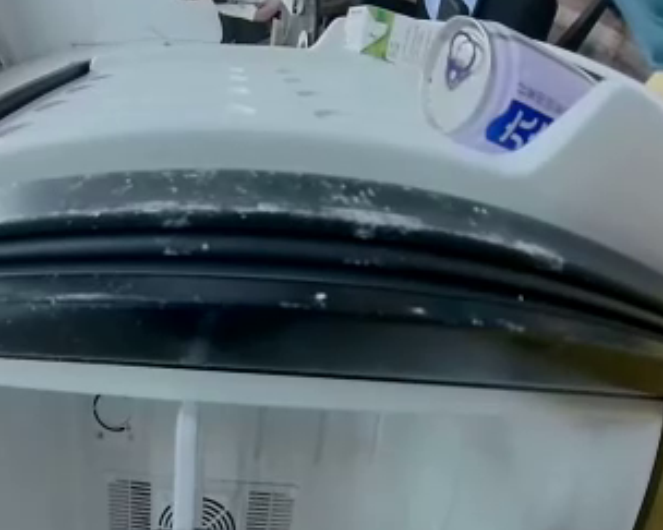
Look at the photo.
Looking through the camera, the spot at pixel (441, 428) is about 0.320 m away.
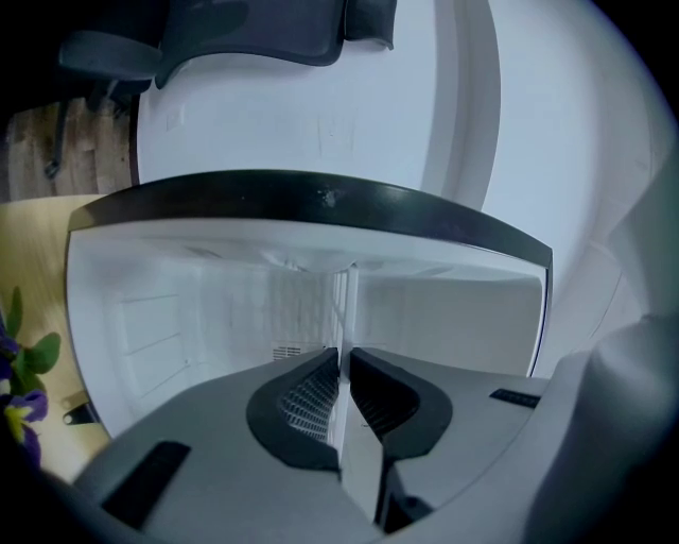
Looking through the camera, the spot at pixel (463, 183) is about 0.443 m away.
